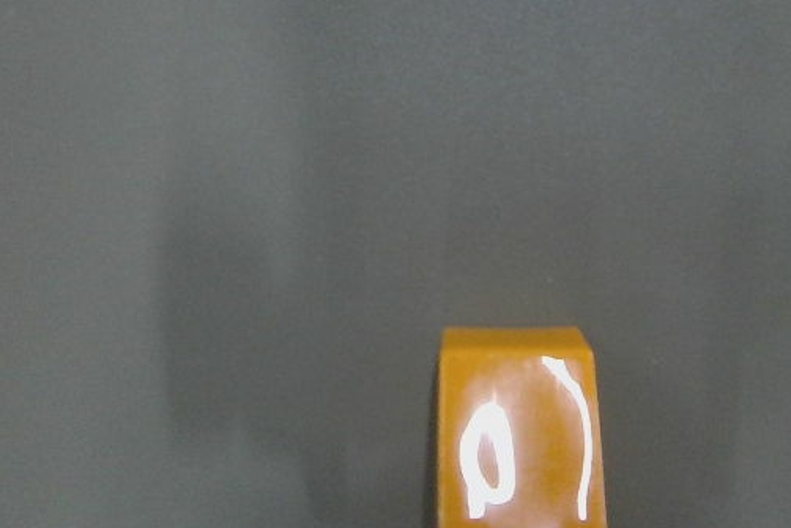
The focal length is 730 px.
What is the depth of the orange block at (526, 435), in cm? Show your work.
True span ≈ 3.1 cm
Edge pixels: (438, 435), (599, 435)
Apparent span = 599 - 438 = 161 px
Depth = focal length · true span / apparent span = 730 · 3.1 / 161 = 14.1 cm
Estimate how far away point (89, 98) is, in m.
0.162
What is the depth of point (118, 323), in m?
0.163
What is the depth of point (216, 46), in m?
0.163
